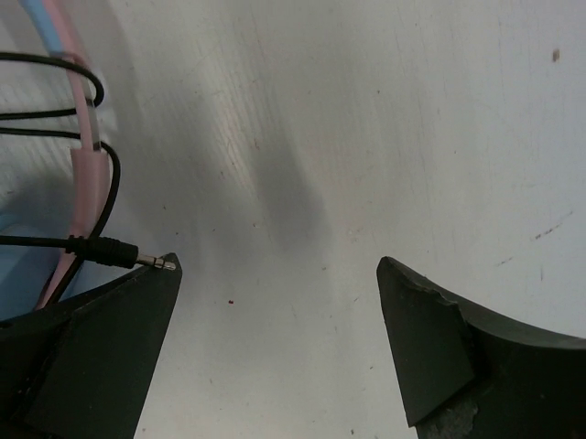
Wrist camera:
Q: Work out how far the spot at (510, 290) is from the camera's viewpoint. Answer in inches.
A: 9.6 in.
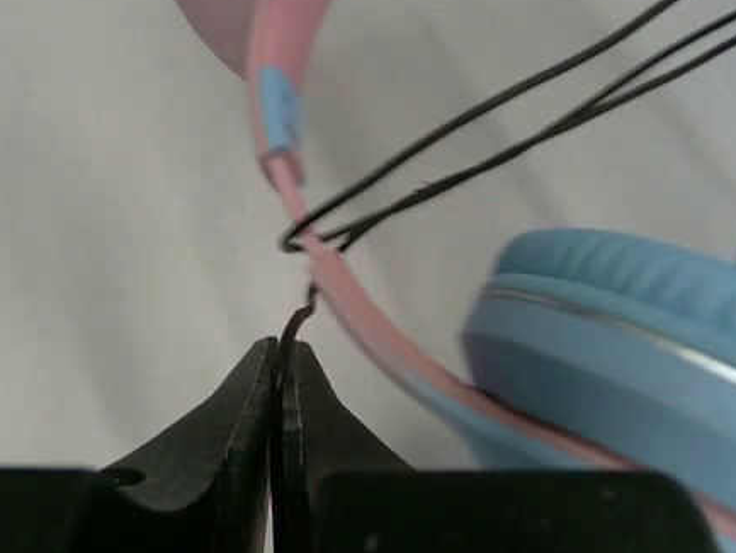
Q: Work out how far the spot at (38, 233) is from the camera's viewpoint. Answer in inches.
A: 13.5 in.
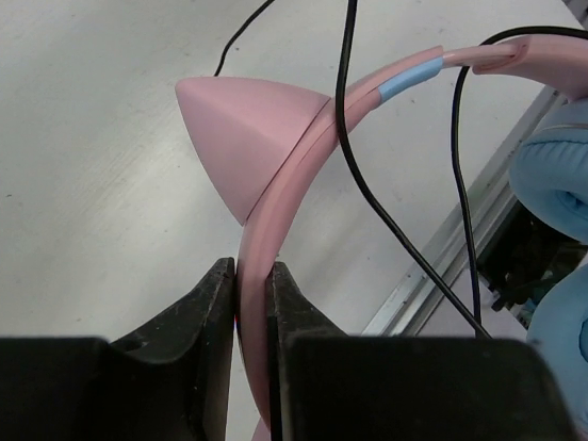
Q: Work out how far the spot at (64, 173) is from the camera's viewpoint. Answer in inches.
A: 12.3 in.
